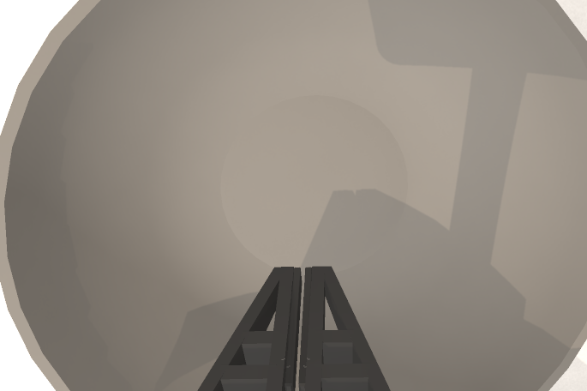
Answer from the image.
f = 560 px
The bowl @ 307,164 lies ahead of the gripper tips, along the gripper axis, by 5.7 centimeters.
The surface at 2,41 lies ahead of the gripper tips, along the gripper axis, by 6.8 centimeters.
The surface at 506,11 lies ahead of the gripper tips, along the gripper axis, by 4.8 centimeters.
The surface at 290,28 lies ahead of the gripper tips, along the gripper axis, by 6.7 centimeters.
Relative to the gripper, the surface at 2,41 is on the left.
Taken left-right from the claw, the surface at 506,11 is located 5.1 centimeters to the right.
